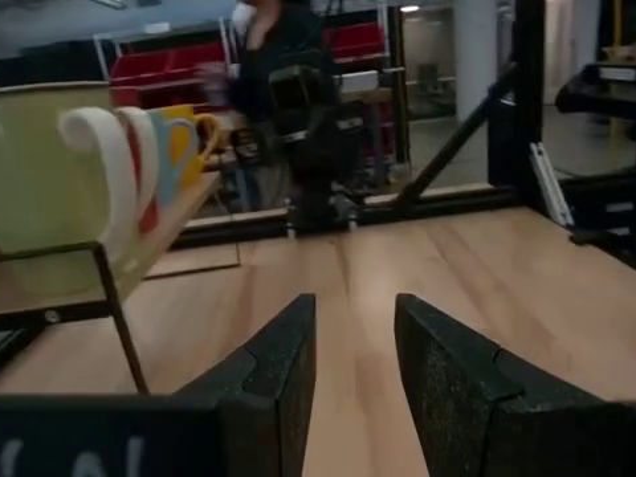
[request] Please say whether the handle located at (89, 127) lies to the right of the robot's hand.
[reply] No.
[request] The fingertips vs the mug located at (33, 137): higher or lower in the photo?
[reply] Lower.
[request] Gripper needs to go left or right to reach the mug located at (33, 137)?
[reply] left
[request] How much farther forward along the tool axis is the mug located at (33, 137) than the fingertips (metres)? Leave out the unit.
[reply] 0.140
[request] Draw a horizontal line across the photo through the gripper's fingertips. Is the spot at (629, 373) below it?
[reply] Yes.
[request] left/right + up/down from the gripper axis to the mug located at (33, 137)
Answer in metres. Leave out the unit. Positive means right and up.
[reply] [-0.169, 0.031]
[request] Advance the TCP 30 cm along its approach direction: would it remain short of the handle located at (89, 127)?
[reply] No.
